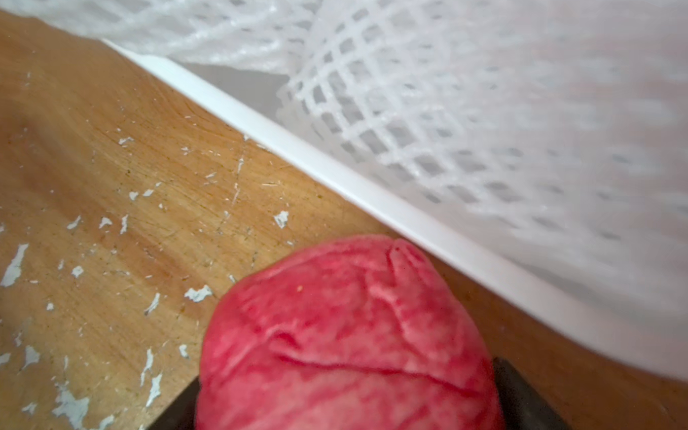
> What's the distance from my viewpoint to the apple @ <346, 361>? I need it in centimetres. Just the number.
6.9
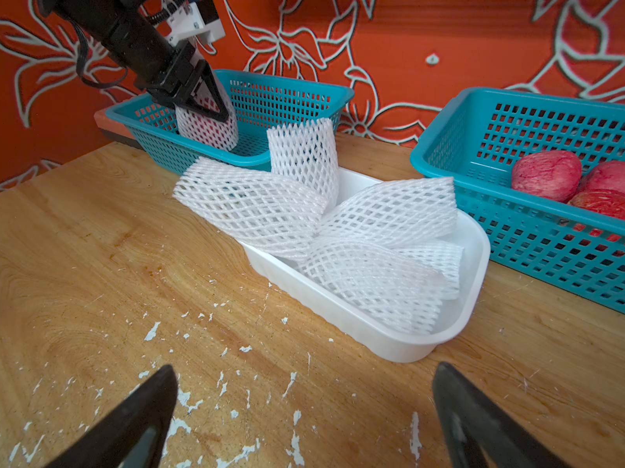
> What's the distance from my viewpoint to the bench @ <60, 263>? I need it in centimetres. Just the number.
33.9
